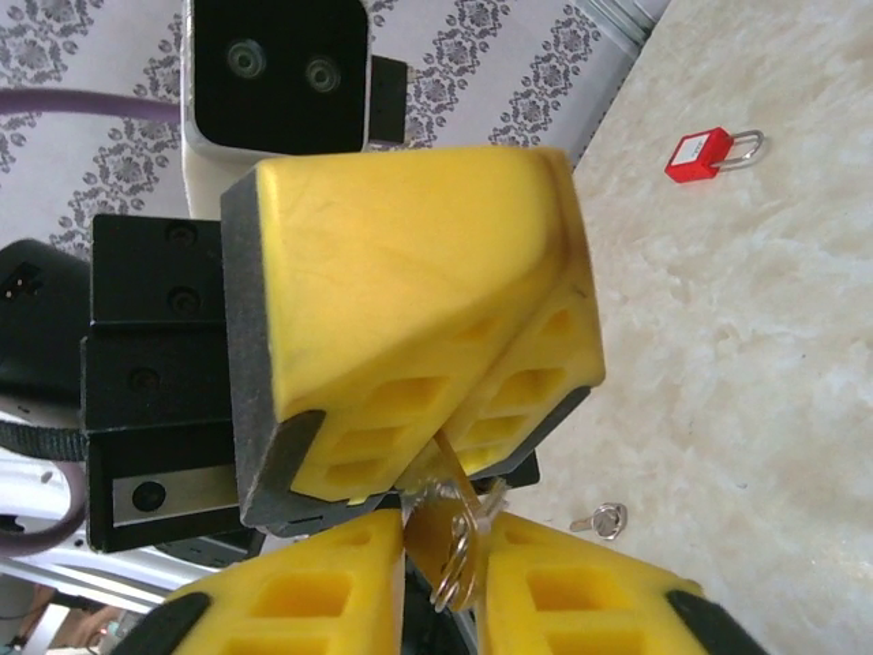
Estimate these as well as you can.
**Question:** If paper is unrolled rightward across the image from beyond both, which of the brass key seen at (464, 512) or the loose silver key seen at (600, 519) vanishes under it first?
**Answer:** The brass key

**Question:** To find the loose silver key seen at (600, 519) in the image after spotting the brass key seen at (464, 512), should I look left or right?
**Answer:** Right

